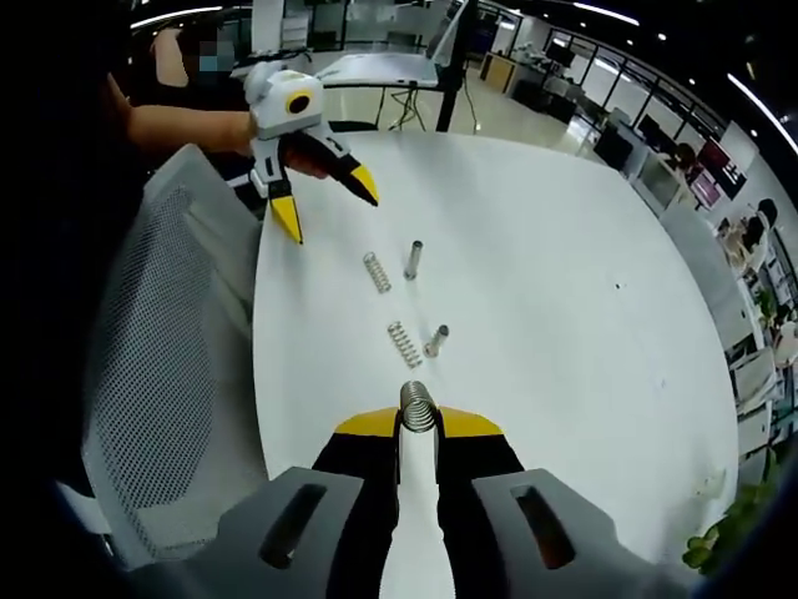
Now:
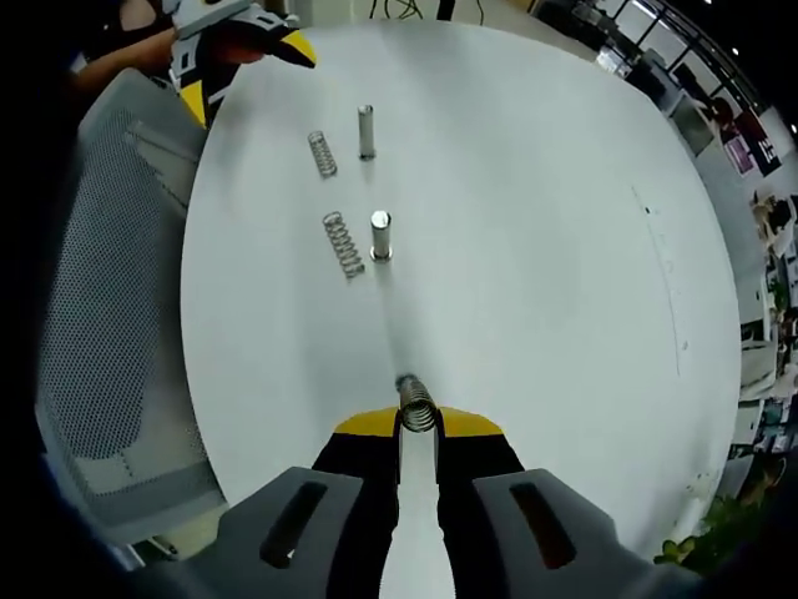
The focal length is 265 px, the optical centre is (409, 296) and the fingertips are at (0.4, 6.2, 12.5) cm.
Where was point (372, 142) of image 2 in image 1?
[415, 266]
